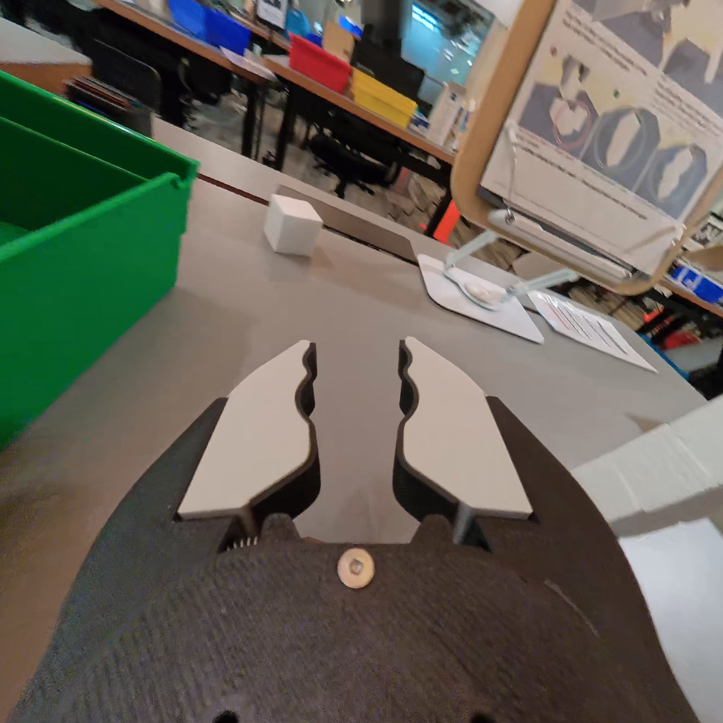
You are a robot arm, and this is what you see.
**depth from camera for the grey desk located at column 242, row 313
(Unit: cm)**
27.6 cm

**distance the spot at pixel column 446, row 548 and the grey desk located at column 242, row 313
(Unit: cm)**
26.6 cm

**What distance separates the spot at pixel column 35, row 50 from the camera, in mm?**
401 mm

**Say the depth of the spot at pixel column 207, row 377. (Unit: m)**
0.217 m

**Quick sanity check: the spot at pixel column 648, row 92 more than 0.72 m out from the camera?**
no

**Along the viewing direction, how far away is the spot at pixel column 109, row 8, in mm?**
1092 mm

